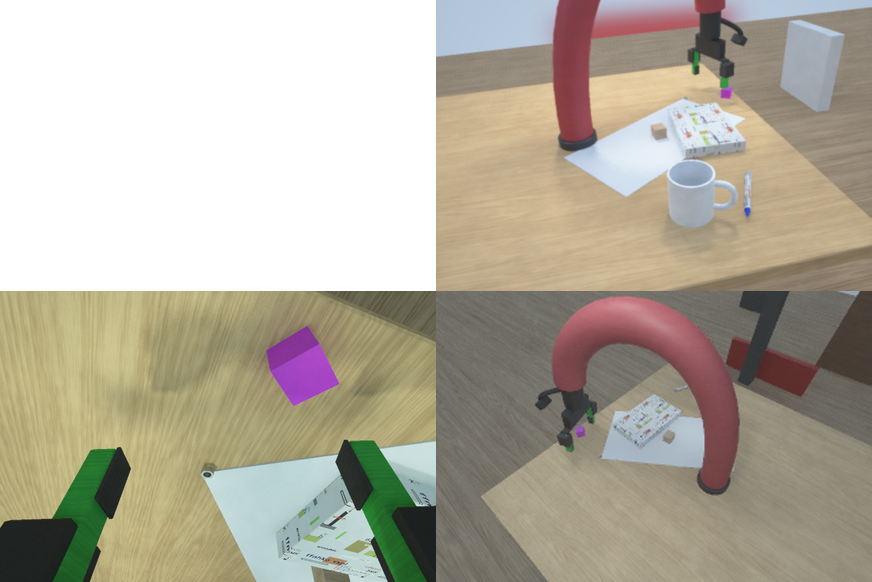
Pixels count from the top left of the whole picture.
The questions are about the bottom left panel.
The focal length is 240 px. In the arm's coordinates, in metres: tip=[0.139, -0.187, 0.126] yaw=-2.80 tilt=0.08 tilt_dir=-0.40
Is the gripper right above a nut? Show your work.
Nut: at (207, 472)
Going straight down, the gripper lands at: (235, 401)
Offset right in the image ≈ -0.025 m
Offset up in the image ≈ -0.072 m
Image right, in the arm's axes = (cos(yaw), sin(yaw)) = (cos(-2.80), sin(-2.80)) = (-0.942, -0.335)
Image up, in the arm's axes = (-sin(yaw), cos(yaw)) = (0.335, -0.942)
Move = offset right × image right + offset up × image up = -0.025 × (-0.942, -0.335) + (-0.072) × (0.335, -0.942) = (-0.001, 0.076) m
New position = tip + move = (0.139, -0.187) + (-0.001, 0.076) = (0.138, -0.111) m
Distance to move = √((-0.001)² + 0.076²) = 0.076 m
Lined up (within 0.02 m)? 0.076 ≥ 0.02, so no
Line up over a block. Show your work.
Block: at (300, 367)
Going straight down, the gripper lands at: (235, 401)
Offset right in the image ≈ 0.033 m
Offset up in the image ≈ 0.038 m
Image right, in the arm's axes = (cos(yaw), sin(yaw)) = (cos(-2.80), sin(-2.80)) = (-0.942, -0.335)
Image up, in the arm's axes = (-sin(yaw), cos(yaw)) = (0.335, -0.942)
Move = offset right × image right + offset up × image up = 0.033 × (-0.942, -0.335) + 0.038 × (0.335, -0.942) = (-0.018, -0.047) m
New position = tip + move = (0.139, -0.187) + (-0.018, -0.047) = (0.121, -0.234) m
Distance to move = √((-0.018)² + (-0.047)²) = 0.050 m
Already lined up (within 0.02 m)? 0.050 ≥ 0.02, so no
